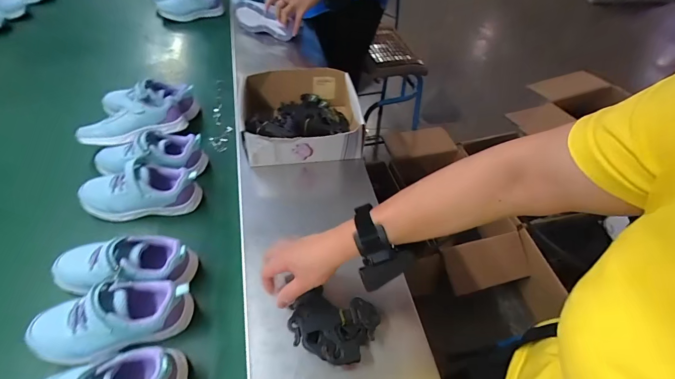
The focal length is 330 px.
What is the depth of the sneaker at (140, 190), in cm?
56.8
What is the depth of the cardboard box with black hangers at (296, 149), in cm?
67.4
